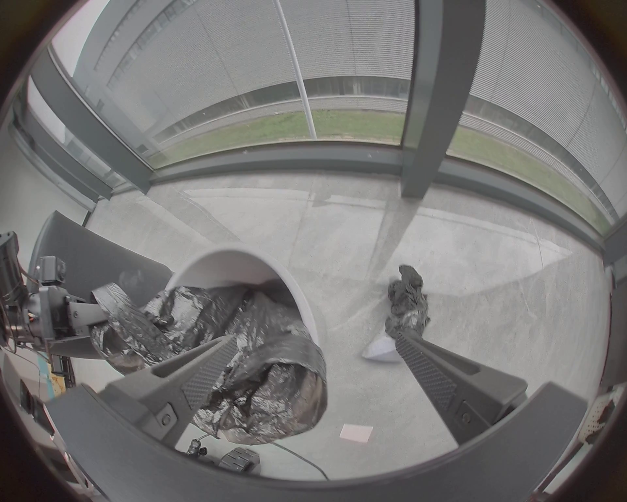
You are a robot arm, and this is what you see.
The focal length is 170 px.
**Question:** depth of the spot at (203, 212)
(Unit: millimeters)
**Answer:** approx. 575 mm

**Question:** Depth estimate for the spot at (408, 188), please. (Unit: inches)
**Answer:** approx. 15.5 in

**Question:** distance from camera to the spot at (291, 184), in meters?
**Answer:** approx. 0.524 m

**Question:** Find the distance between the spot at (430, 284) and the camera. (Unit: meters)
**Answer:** approx. 0.339 m

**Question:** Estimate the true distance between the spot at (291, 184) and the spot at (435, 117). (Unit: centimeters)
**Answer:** approx. 42.7 cm

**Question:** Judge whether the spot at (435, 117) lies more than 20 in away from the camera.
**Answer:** nope

